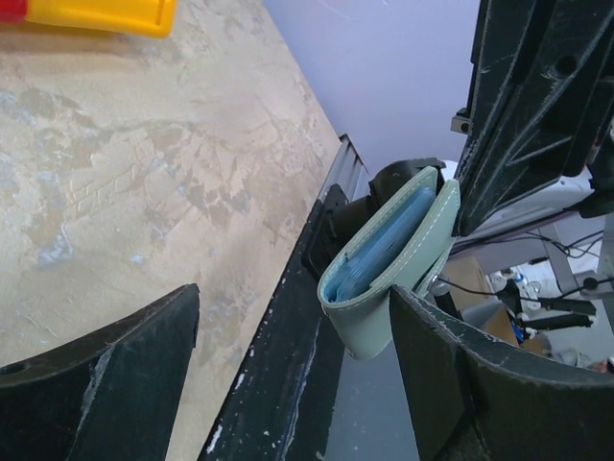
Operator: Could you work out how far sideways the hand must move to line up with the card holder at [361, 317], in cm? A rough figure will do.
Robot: Something like 3 cm to the right.
